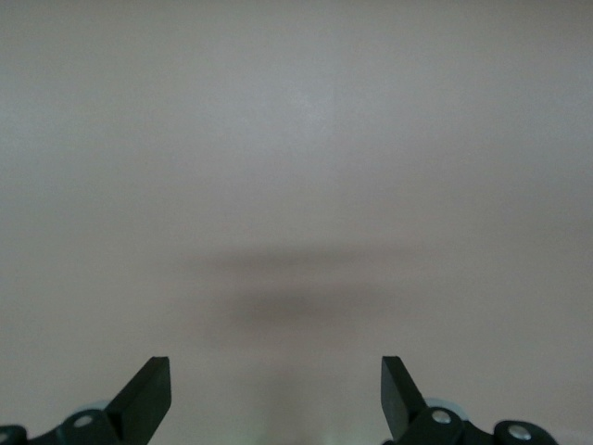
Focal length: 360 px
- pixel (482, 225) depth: 23.9 inches
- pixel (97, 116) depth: 23.1 inches
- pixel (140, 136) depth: 23.3 inches
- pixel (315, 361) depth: 25.6 inches
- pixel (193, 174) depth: 23.6 inches
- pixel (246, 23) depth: 22.1 inches
